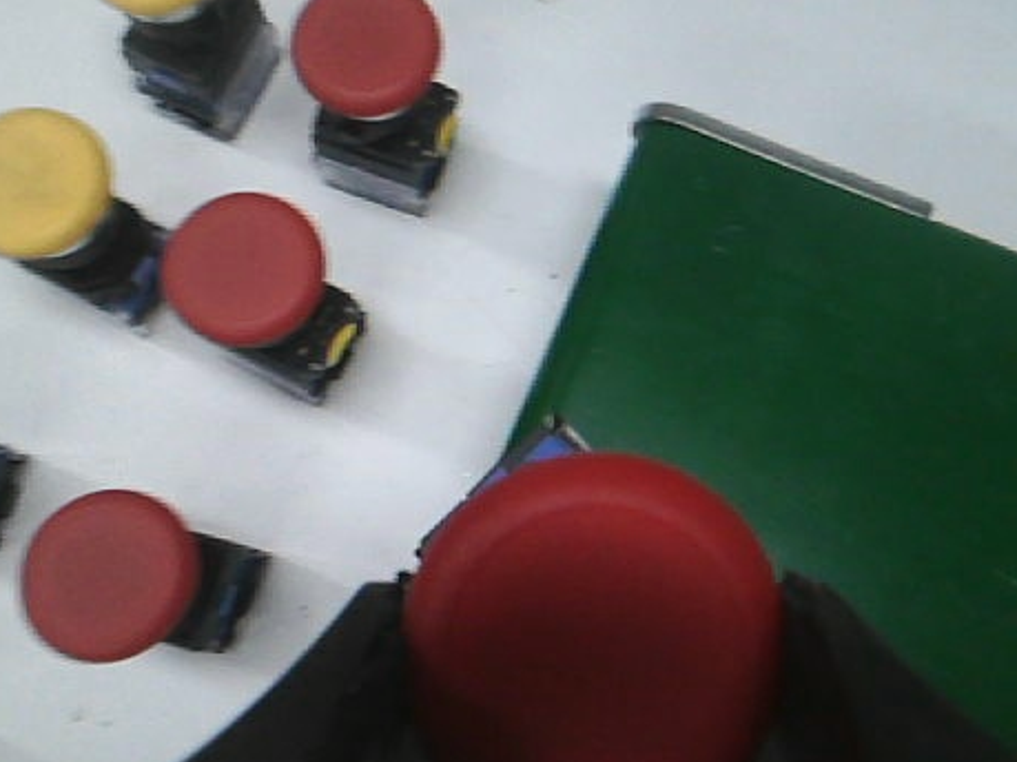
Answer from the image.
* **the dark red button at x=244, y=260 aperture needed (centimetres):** 3.7
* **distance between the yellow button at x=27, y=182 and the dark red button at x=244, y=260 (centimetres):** 5.5
